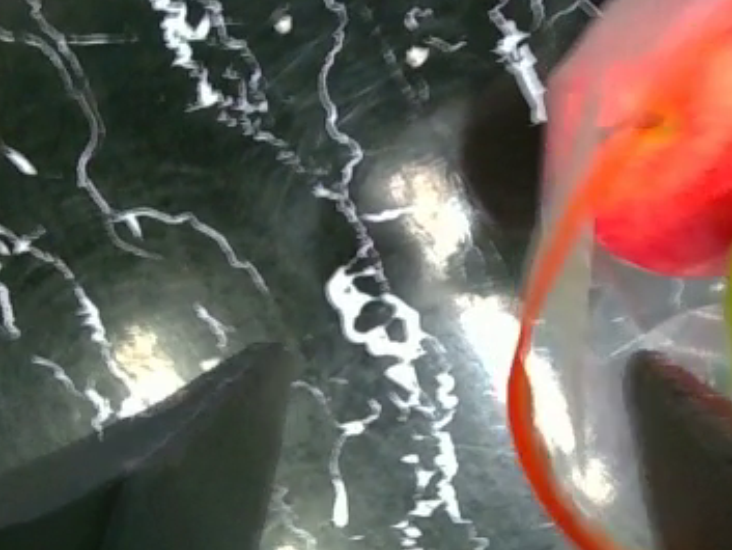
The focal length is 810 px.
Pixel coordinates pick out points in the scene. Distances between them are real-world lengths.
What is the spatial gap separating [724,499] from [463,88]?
0.772 feet

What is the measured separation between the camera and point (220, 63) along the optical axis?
0.294 meters

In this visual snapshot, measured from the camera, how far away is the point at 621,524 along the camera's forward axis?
32.0cm

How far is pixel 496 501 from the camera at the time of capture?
0.317 meters

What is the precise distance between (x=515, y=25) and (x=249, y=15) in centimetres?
9.7

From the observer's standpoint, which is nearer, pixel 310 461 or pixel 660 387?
pixel 660 387

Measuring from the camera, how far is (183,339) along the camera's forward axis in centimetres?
30.4

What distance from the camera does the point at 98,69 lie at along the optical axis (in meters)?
0.292

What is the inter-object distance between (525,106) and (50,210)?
6.87 inches

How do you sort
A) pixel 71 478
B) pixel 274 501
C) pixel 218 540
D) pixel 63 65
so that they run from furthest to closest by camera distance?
pixel 274 501
pixel 63 65
pixel 218 540
pixel 71 478

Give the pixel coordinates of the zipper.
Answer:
[529, 445]

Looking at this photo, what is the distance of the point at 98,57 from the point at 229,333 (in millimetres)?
106

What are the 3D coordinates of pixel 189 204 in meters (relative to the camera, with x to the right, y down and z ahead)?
(-0.062, -0.025, 0.299)

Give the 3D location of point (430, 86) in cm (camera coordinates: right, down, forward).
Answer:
(2.4, -7.0, 29.8)

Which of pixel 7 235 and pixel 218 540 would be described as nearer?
pixel 218 540

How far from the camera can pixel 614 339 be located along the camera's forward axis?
1.018ft

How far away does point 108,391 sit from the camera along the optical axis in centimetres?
30.4

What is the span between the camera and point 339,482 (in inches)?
12.31
